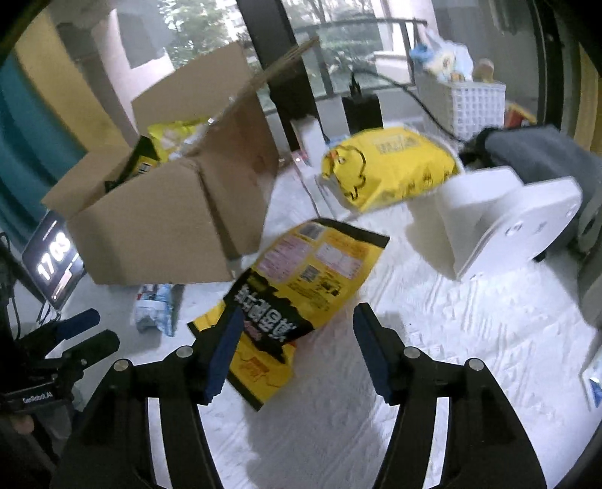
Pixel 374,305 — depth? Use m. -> Its depth is about 0.165 m.
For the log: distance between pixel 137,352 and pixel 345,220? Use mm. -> Looks like 266 mm.
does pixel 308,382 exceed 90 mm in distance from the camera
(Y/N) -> Y
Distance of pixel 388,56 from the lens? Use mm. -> 1436 mm from the camera.
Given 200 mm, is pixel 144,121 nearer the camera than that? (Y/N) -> N
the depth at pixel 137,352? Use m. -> Its depth is about 0.192 m.
